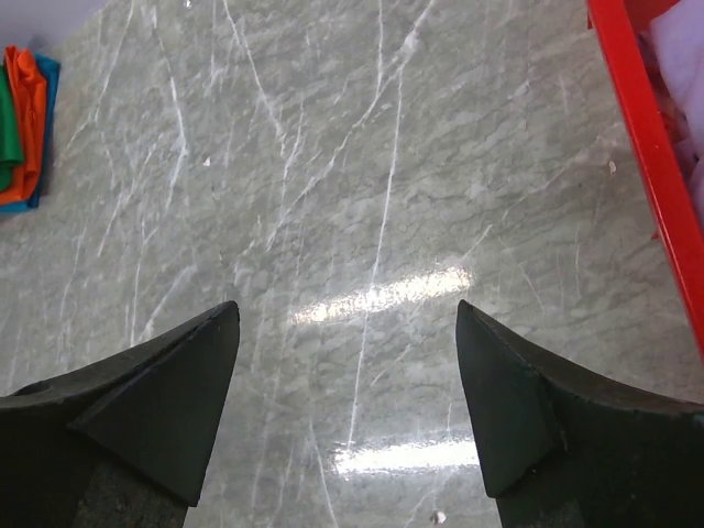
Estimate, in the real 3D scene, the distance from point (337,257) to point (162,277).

about 8.5 inches

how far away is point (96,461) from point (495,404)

about 3.3 inches

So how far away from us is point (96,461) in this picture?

about 2.8 inches

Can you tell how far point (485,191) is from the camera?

about 12.3 inches

